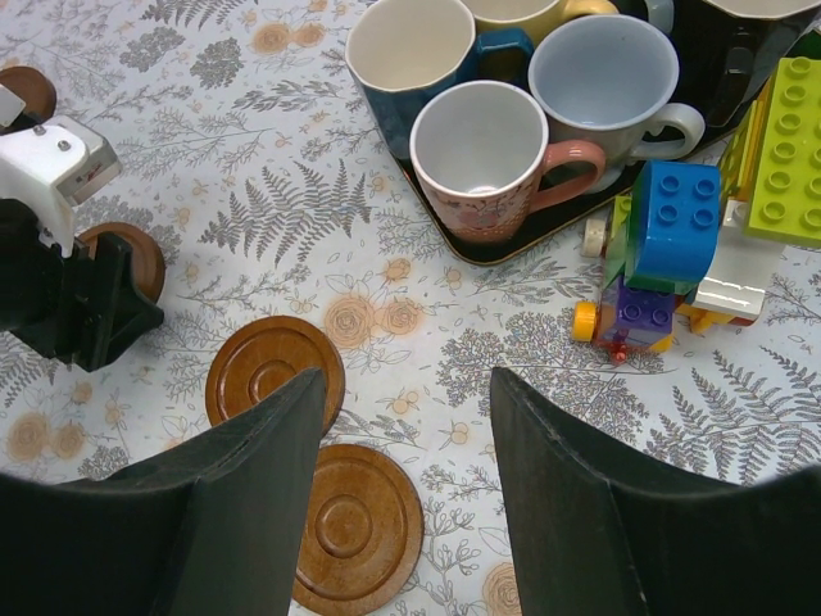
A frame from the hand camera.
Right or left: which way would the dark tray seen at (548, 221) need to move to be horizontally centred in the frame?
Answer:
Left
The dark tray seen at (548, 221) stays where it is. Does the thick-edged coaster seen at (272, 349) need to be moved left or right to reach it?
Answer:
Right
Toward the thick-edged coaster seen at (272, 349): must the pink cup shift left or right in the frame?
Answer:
Left
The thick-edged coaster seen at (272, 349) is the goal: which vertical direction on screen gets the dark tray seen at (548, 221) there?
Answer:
Down
